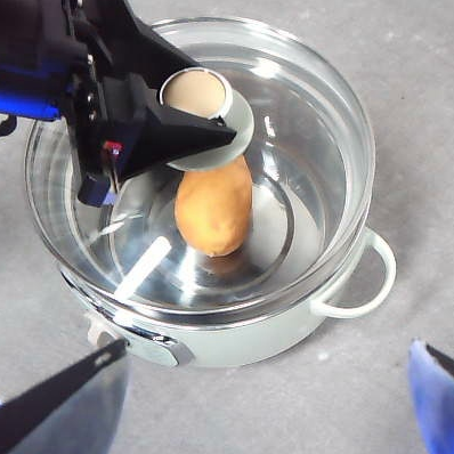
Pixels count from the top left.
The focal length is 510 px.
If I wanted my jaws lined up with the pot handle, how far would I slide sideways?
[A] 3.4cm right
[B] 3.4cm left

[A] 3.4cm right

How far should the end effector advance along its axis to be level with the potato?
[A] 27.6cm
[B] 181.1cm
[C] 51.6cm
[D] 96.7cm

[A] 27.6cm

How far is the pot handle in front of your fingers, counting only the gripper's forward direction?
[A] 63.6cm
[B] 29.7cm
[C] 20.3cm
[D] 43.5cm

[C] 20.3cm

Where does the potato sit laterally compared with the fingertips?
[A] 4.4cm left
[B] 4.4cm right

[A] 4.4cm left

